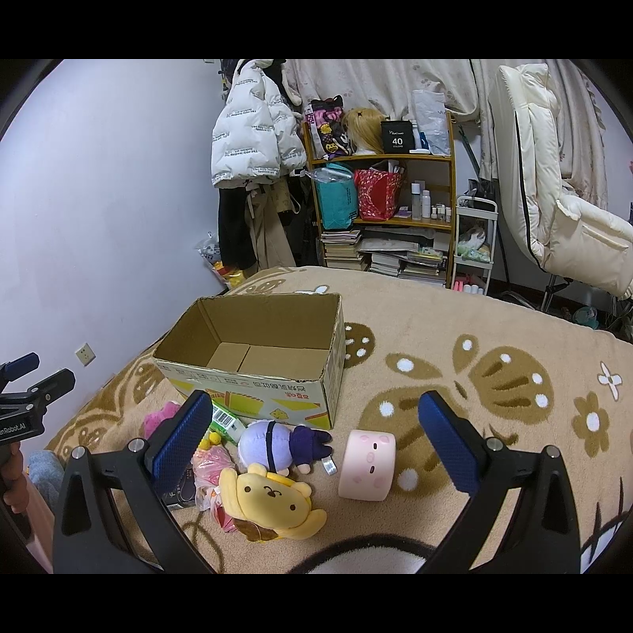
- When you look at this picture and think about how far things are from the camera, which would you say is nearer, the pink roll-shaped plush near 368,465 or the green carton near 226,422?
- The pink roll-shaped plush.
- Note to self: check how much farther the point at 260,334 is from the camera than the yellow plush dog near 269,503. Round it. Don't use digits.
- Nine inches.
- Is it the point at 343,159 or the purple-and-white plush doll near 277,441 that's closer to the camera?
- The purple-and-white plush doll near 277,441.
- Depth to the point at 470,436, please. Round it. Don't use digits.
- Three inches.
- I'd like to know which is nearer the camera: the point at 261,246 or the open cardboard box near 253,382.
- The open cardboard box near 253,382.
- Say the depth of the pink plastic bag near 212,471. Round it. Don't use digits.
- Nine inches.
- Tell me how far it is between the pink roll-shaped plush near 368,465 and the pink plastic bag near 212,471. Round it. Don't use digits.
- Seven inches.
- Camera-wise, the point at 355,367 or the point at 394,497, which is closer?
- The point at 394,497.
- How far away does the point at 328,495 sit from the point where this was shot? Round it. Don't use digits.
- Nine inches.
